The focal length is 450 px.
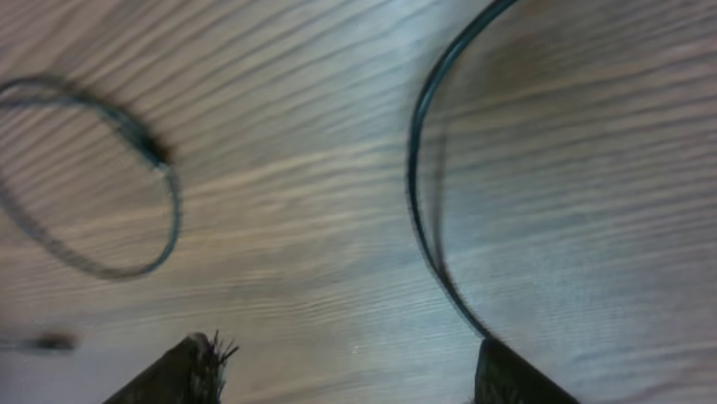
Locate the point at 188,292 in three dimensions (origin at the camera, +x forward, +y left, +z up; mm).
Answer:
(320, 123, -65)

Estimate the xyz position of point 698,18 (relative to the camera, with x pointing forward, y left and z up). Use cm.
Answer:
(18.5, -14.3, 7.7)

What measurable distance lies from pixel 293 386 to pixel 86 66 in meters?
0.261

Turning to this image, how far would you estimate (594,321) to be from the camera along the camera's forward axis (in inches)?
10.11

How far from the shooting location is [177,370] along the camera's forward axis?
0.247 feet

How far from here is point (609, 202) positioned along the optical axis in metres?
0.226

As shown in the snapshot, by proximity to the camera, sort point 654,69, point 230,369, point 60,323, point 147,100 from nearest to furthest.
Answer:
point 654,69, point 147,100, point 230,369, point 60,323

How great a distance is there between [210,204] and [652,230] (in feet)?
0.826

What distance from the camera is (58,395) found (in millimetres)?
419

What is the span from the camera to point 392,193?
0.823 ft

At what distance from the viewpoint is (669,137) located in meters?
0.207

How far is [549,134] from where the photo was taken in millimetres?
218

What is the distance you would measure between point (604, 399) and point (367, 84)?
0.797 ft

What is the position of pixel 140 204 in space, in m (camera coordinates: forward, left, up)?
(0.296, 0.147, -0.002)

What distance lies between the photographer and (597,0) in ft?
0.623

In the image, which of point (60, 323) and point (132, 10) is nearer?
point (132, 10)

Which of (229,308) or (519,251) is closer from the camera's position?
(519,251)

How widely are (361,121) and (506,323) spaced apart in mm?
151

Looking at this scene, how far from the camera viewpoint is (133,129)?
0.889ft

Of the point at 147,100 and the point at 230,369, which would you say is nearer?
the point at 147,100

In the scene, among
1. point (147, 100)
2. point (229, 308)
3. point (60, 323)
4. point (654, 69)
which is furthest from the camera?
point (60, 323)

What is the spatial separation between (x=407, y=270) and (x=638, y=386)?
157 millimetres

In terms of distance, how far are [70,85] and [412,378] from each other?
0.291 metres
